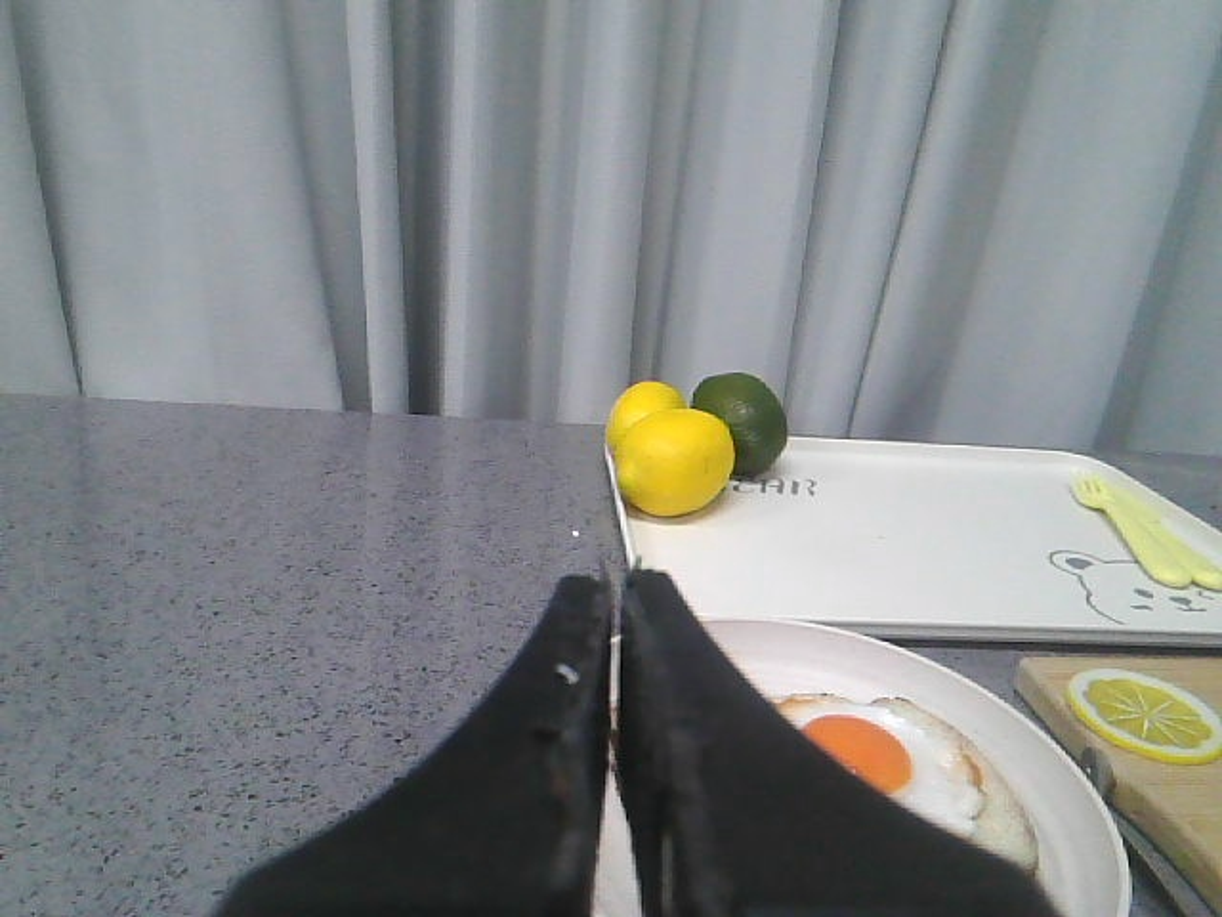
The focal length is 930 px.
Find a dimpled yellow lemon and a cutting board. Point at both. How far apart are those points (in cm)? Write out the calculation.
Dimpled yellow lemon: pixel (676, 453), depth ~ 54.7 cm
Cutting board: pixel (1173, 801), depth ~ 33.6 cm
Difference in the image plane ~ 19.9 cm
Depth difference = 54.7 - 33.6 = 21.1 cm
Total distance = sqrt(difference in the image plane**2 + depth difference**2) = sqrt(19.9**2 + 21.1**2) = 29.0 cm
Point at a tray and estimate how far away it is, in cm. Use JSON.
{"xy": [884, 539], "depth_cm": 56.5}
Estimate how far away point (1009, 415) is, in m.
0.81
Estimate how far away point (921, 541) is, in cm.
56.9
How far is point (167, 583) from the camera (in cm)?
46.4
